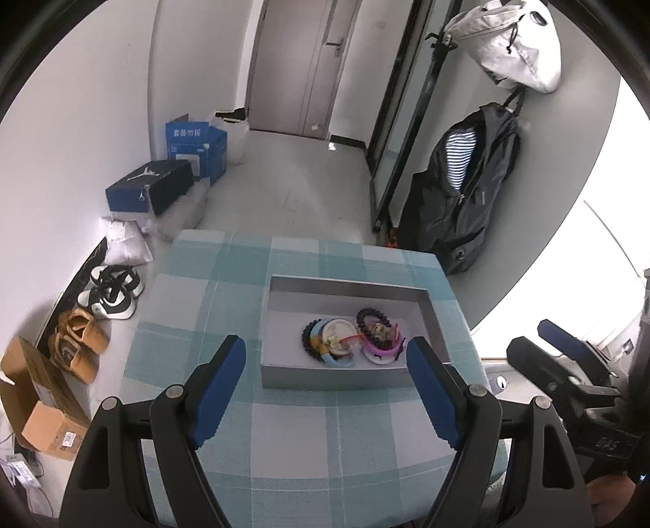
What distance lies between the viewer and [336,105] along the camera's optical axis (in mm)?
1934

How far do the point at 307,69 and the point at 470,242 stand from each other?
2.211m

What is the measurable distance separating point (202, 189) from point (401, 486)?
121.9 cm

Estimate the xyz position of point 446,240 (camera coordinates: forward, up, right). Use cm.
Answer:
(51.6, 8.3, 27.6)

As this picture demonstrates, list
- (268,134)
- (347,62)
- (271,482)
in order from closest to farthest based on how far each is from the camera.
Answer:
(271,482) < (347,62) < (268,134)

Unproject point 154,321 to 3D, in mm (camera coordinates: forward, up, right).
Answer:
(238, -52, -197)

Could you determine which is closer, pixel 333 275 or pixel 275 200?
pixel 333 275

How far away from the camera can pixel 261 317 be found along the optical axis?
0.280 metres

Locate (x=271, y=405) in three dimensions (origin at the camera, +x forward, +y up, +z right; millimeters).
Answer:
(215, -124, -52)

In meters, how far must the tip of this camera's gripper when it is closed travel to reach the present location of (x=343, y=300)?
0.153

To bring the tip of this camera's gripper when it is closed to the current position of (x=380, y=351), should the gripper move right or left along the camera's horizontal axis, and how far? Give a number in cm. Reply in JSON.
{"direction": "right", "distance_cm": 6.0}

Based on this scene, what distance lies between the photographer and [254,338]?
260 millimetres

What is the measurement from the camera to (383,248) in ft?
1.351

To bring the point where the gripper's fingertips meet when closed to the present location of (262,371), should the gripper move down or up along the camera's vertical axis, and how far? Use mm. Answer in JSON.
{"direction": "down", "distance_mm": 42}

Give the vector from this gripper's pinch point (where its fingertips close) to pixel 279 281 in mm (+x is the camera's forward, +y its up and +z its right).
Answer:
(120, 30, -46)

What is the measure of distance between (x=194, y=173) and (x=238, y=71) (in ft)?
4.431

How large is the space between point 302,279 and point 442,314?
22.0cm

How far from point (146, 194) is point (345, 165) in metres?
1.484

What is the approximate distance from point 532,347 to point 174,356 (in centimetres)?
29.9

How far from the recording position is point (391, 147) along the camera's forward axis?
120.7cm

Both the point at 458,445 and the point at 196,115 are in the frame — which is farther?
the point at 196,115

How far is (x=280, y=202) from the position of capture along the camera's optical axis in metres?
1.258

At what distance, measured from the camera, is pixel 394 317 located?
1.020ft

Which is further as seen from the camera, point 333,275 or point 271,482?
point 333,275

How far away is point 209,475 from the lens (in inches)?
5.97

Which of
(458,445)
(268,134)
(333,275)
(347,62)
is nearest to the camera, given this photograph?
(458,445)

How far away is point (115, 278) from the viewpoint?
2.002ft
